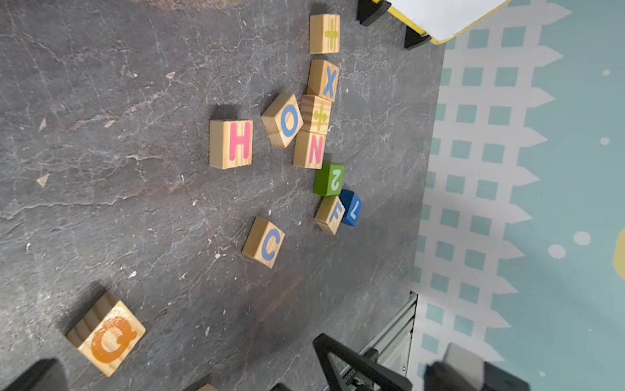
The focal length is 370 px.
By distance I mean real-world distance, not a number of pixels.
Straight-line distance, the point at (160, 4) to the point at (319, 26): 15.7 centimetres.
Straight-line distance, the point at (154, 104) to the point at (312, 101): 15.4 centimetres.
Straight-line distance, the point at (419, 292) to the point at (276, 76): 62.1 centimetres.
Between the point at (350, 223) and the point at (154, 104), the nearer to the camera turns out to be the point at (154, 104).
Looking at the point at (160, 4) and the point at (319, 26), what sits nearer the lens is the point at (160, 4).
